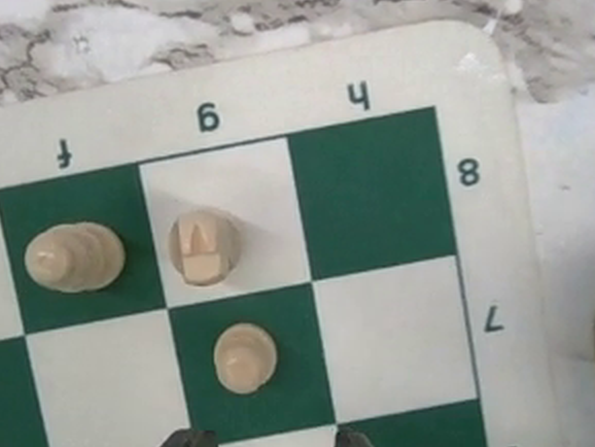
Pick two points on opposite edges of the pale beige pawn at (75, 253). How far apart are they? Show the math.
Actual size ≈ 1.5 cm
Edge pixels: (75, 223), (75, 291)
Size in the image = 291 - 223 = 68 px
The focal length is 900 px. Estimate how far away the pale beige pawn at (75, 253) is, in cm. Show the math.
Depth = focal length · actual size / size in the image = 900 · 1.5 / 68 = 19.9 cm
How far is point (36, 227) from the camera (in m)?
0.224
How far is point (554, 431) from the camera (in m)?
0.231
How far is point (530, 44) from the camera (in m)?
0.220
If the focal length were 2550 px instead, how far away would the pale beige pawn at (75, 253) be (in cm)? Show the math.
Depth = focal length · actual size / size in the image = 2550 · 1.5 / 68 = 56.2 cm
